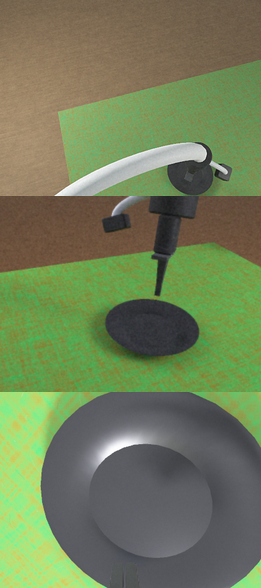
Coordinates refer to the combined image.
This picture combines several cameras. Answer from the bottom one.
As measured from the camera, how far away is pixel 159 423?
5.80 inches

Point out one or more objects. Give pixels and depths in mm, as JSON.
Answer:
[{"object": "plate", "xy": [160, 492], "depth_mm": 172}]

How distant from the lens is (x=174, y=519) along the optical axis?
17.7cm

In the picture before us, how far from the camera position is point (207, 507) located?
0.548ft

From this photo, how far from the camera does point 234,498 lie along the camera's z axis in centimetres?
15.3

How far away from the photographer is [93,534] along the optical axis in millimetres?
198

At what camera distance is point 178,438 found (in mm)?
150

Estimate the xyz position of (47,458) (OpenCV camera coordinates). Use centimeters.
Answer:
(-6.1, -2.3, 17.2)

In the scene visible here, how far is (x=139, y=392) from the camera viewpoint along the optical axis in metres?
0.139

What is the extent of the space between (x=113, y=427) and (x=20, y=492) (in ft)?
0.367

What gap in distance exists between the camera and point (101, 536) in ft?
0.652

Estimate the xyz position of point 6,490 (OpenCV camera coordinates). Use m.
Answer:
(-0.115, 0.000, 0.214)
